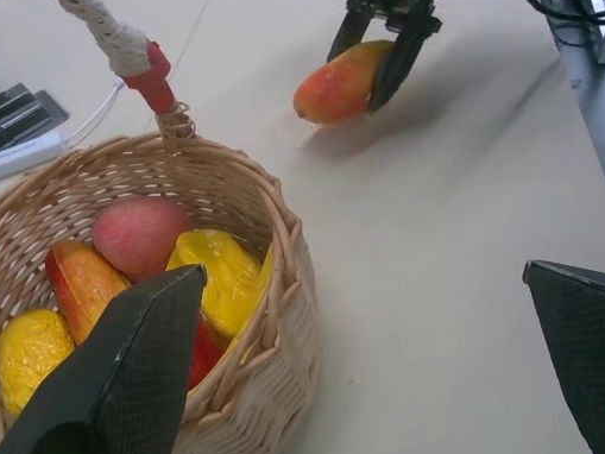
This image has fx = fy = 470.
> Point to the basket.
<276, 313>
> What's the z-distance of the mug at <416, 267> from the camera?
I can't spot any mug.
> What's the distance to the spot at <347, 420> from the camera position?
0.246m
> What is the distance between the camera and the spot at <225, 377>?
0.165m
> Give a pixel on a mango, and its distance along the optical axis in m.
<333, 84>, 0.362m
